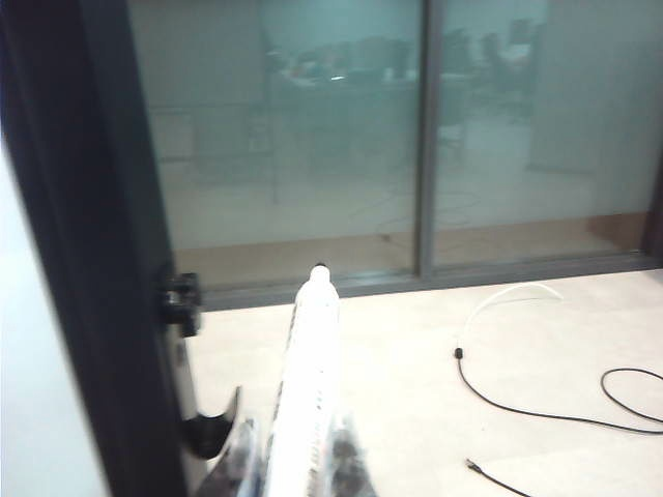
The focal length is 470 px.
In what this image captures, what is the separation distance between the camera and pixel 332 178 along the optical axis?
1805 mm

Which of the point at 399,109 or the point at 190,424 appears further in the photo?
the point at 399,109

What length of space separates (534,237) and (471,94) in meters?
0.68

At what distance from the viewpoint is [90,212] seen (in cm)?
13.4

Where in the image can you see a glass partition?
(312,136)

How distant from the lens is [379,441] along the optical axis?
1.26m

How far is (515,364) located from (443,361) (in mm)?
228

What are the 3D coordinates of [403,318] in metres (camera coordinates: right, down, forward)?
(0.257, 0.278, 1.835)

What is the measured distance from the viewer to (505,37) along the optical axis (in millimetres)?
1661

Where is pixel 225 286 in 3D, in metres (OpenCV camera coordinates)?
(-0.458, 0.160, 1.923)

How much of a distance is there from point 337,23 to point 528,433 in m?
1.39

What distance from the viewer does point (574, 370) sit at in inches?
59.24

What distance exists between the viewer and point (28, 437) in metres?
0.18

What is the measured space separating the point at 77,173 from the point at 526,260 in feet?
6.95

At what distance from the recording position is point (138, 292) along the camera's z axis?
146mm

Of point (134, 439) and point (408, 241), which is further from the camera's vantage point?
point (408, 241)

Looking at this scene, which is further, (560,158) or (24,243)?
(560,158)

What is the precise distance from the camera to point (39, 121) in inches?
4.80
